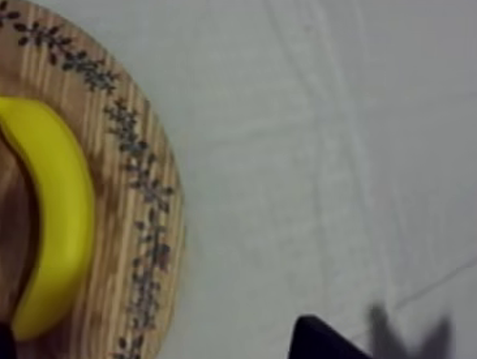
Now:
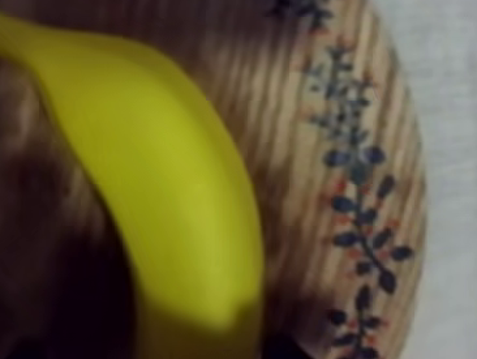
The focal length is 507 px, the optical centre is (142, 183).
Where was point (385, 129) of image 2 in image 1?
[146, 133]
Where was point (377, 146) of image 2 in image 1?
[143, 141]
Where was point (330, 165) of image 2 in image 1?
[122, 150]
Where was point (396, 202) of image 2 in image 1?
[159, 166]
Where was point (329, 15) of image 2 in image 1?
[114, 87]
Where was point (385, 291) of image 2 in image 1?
[164, 212]
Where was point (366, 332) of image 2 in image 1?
[159, 234]
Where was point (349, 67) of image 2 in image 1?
[125, 108]
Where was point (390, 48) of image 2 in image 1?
[144, 98]
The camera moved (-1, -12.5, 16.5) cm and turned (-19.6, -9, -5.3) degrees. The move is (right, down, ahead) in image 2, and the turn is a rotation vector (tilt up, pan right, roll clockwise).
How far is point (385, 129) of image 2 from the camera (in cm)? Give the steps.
In image 1: (146, 133)
Lens distortion: too large to triangulate
Estimated depth ≈ 13.8 cm
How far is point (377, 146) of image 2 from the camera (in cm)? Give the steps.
In image 1: (143, 141)
Lens distortion: too large to triangulate
Estimated depth ≈ 13.9 cm
